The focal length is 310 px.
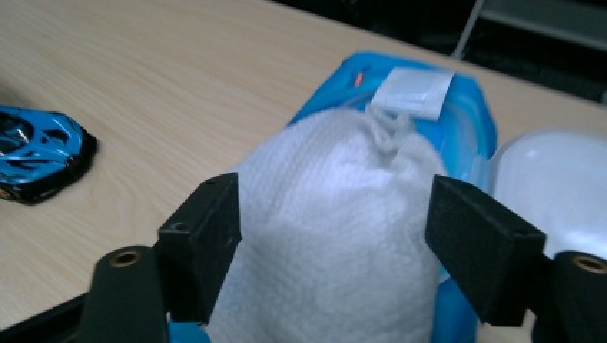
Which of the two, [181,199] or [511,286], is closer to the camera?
[511,286]

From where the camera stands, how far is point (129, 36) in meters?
0.370

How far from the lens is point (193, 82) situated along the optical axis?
1.016 ft

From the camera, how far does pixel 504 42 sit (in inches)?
73.02

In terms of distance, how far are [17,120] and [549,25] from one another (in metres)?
1.855

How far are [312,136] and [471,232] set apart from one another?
0.083 m

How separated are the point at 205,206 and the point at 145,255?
0.057ft

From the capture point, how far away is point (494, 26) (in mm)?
1777

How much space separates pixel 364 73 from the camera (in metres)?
0.206

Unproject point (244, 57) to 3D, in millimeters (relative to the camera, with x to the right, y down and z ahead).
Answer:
(-65, -126, 345)

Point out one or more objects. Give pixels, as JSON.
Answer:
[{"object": "white wipe", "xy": [337, 229]}]

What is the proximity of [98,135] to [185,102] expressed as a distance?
7.6 cm

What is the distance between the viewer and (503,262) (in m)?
0.067

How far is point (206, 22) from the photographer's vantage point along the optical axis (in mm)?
404

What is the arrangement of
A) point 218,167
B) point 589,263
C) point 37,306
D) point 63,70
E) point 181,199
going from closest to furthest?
point 589,263
point 37,306
point 181,199
point 218,167
point 63,70

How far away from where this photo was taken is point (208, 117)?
273 millimetres

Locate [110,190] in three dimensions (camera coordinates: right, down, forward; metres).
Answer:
(-0.134, 0.014, 0.216)

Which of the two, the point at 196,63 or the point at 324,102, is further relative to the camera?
the point at 196,63
